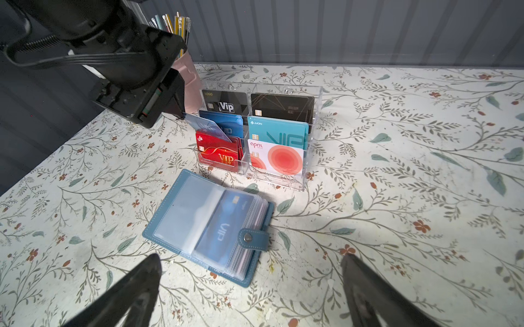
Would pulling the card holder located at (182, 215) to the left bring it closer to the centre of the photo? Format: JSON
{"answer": "no"}
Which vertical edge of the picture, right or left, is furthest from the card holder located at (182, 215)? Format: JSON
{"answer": "right"}
